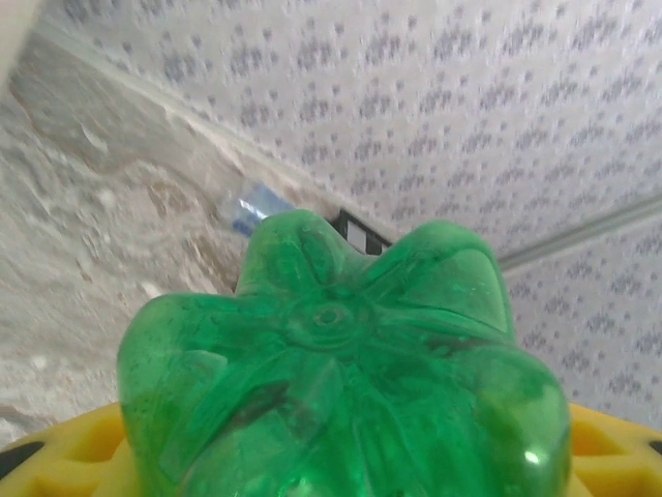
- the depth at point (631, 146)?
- Point (631, 146) sits about 66.3 cm away.
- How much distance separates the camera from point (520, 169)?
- Around 70.2 cm.
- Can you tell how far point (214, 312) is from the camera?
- About 7.4 cm from the camera.
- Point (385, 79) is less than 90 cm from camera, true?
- Yes
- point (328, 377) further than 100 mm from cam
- No
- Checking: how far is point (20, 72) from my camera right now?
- It's 40.4 cm away.
